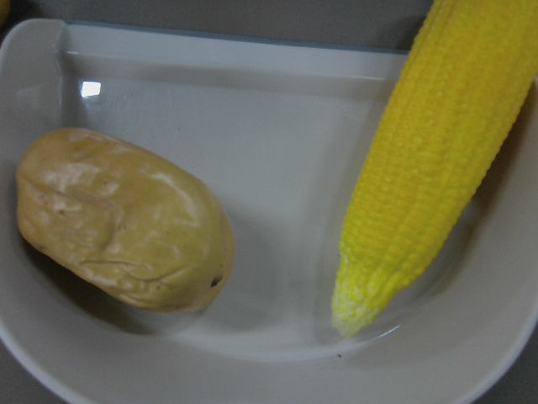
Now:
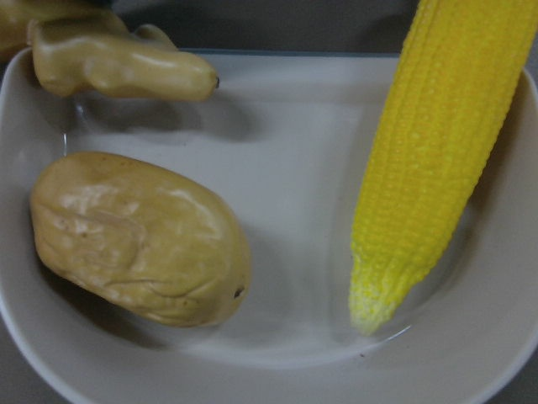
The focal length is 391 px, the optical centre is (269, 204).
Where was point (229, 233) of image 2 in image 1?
moved
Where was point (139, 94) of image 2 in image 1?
moved
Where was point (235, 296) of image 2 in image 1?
moved
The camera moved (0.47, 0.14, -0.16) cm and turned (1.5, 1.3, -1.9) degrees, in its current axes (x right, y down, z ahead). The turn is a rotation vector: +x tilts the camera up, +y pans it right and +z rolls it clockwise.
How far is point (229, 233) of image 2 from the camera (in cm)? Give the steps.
Same point in image 1: it moved, so can't triangulate
Depth: about 14.0 cm
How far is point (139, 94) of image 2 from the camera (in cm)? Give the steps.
Same point in image 1: it moved, so can't triangulate
Depth: about 16.7 cm
